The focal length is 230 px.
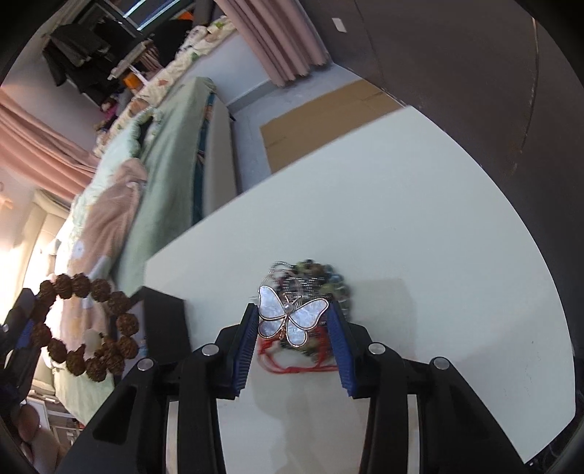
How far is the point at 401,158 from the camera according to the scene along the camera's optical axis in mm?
178

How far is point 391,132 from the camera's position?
194mm

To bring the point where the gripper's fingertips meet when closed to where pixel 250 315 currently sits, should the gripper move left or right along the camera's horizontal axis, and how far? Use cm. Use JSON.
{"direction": "left", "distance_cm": 2.1}

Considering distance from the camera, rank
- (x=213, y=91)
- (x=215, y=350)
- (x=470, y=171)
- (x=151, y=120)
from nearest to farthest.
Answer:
(x=215, y=350)
(x=470, y=171)
(x=151, y=120)
(x=213, y=91)

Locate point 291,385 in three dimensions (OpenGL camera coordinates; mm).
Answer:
(-1, -105, -151)

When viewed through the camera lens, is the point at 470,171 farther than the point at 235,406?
No

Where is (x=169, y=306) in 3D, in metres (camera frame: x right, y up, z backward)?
(-0.132, -0.061, -0.212)

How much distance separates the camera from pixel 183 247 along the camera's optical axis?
278 millimetres

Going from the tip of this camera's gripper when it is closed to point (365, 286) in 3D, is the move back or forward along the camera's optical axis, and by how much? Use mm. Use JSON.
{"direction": "forward", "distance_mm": 27}

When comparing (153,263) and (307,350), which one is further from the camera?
(153,263)

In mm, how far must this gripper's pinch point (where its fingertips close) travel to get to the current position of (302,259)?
67

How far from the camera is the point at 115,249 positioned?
0.39 m

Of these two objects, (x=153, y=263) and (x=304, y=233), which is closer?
(x=304, y=233)

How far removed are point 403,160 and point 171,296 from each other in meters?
0.28

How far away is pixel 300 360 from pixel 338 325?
0.08m

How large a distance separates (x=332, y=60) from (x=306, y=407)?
6.045 feet

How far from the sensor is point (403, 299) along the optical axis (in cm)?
14.0

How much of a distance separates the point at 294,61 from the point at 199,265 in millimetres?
1486

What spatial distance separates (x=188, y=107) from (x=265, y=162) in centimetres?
45.5

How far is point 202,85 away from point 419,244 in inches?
57.06

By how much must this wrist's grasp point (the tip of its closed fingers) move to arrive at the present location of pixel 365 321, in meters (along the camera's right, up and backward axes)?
(0.050, -0.014, -0.018)

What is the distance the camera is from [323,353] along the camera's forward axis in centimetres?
14.3

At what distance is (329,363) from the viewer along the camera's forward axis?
0.15 m

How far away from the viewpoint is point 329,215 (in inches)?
7.62

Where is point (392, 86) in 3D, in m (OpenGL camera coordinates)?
(0.455, 0.740, -0.741)

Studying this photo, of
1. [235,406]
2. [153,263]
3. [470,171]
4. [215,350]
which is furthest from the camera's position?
[153,263]

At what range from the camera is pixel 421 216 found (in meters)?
0.15
